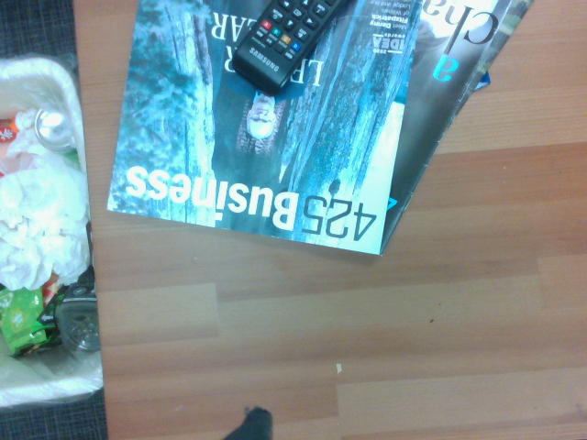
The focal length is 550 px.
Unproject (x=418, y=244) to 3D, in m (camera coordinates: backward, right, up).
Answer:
(-0.442, 0.100, -0.018)

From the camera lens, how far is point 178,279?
17.43 inches

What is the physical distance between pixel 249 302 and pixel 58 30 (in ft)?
2.920

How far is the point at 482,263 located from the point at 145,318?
271mm

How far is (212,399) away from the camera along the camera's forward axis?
17.40 inches

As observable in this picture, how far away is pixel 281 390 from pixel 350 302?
0.088 meters

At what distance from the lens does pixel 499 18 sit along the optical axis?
1.435 ft

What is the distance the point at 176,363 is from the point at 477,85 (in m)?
0.323

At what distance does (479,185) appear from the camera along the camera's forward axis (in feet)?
1.450

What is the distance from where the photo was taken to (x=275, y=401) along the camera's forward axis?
0.441 m

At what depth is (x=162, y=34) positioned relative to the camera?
435 mm

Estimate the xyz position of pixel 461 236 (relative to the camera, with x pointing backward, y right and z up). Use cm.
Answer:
(-44.2, 13.4, -1.2)

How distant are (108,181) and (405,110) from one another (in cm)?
24.1

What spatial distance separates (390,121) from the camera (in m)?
0.434

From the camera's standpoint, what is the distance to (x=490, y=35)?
1.436ft

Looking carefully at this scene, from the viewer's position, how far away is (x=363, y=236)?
43.2 cm

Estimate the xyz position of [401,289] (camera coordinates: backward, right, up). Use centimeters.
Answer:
(-44.2, 8.6, -5.4)

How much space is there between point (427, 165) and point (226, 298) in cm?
19.2
